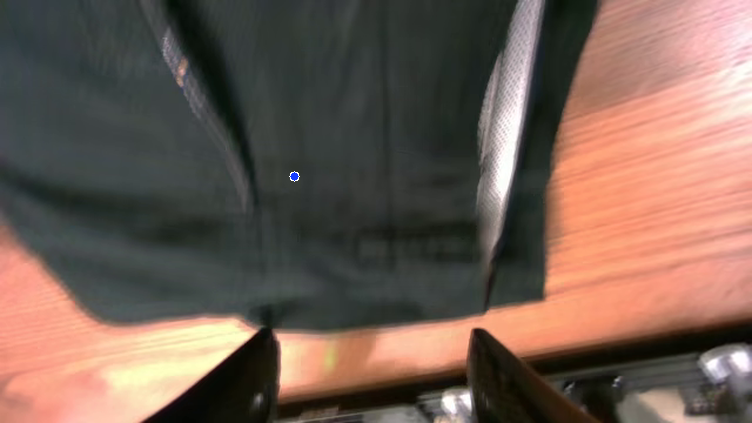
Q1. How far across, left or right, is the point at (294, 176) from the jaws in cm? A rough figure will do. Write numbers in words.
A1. four centimetres left

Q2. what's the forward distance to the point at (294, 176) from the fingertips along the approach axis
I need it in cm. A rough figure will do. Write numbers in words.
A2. thirteen centimetres

